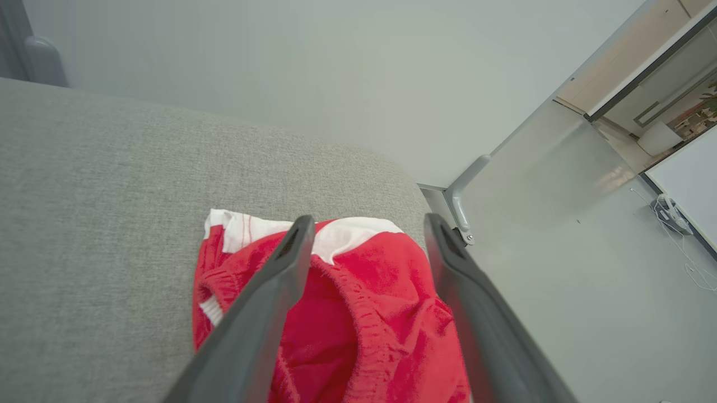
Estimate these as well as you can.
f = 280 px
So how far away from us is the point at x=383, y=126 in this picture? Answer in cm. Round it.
65
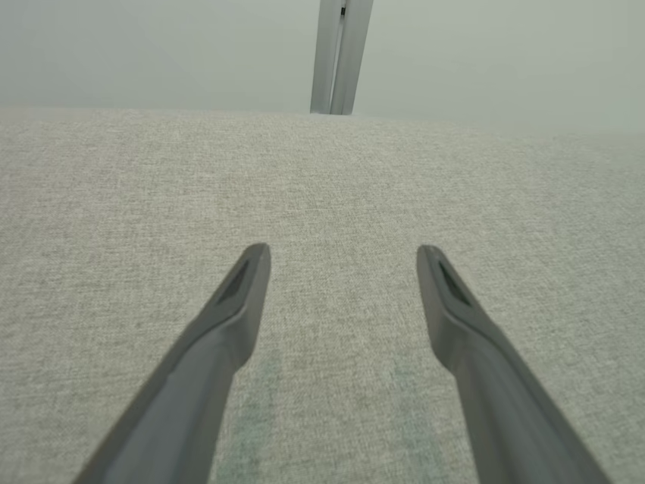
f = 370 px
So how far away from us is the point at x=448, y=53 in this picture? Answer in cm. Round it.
59
